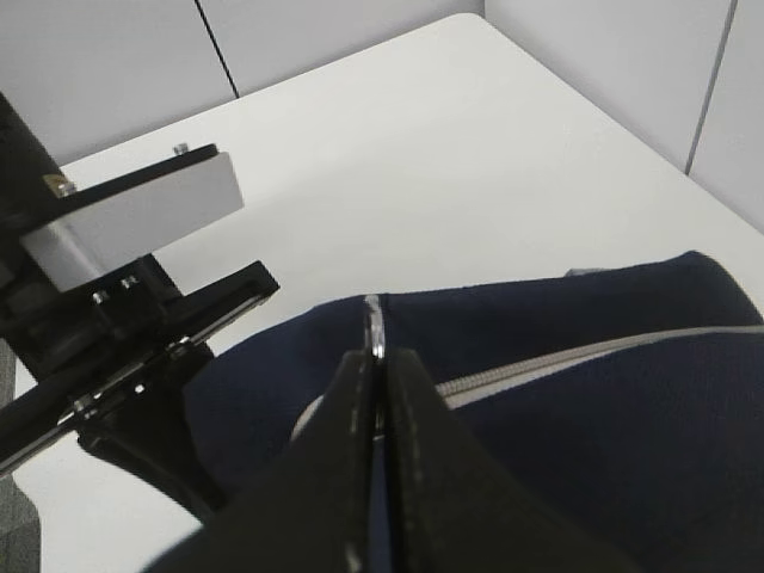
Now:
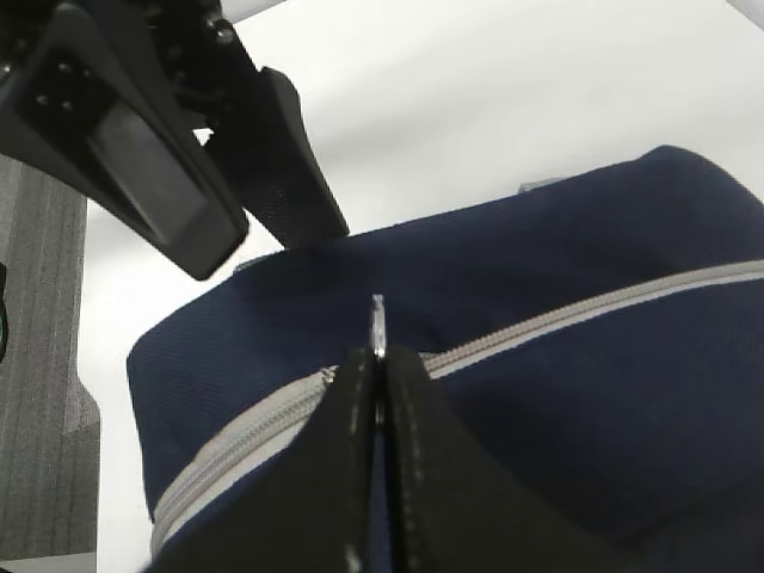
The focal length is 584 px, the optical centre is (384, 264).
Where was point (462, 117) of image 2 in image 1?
[393, 213]
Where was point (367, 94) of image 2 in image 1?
[303, 192]
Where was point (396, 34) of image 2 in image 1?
[327, 140]
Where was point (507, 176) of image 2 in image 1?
[439, 263]
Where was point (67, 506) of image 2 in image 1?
out of view
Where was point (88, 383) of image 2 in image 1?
[23, 487]
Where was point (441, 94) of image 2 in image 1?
[372, 193]
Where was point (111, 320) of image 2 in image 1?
hidden
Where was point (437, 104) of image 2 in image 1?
[370, 201]
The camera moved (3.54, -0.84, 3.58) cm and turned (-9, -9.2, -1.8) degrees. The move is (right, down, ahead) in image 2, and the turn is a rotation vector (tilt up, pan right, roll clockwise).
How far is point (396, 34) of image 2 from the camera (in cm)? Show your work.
Match in image 1: (327, 140)
Lens distortion: small
Without the rotation = (327, 140) rotated by (9, 9.2, 1.8) degrees = (426, 40)
Parallax in x = 426 − 396 = 30 px
Pixels from centre = 426 − 384 = 42 px
Depth = (focal length × move right − pixels from centre × move ahead) ÷ parallax = (584 × 3.54 − 42 × 3.58) ÷ 30 = (2067.36 − 150.36) ÷ 30 = 1917 ÷ 30 = 63.9 cm
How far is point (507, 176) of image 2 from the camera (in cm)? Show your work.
Match in image 1: (439, 263)
Lens distortion: small
Without the rotation = (439, 263) rotated by (9, 9.2, 1.8) degrees = (539, 172)
Parallax in x = 539 − 507 = 32 px
Pixels from centre = 539 − 384 = 155 px
Depth = (focal length × move right − pixels from centre × move ahead) ÷ parallax = (584 × 3.54 − 155 × 3.58) ÷ 32 = (2067.36 − 554.9) ÷ 32 = 1512.46 ÷ 32 = 47.3 cm
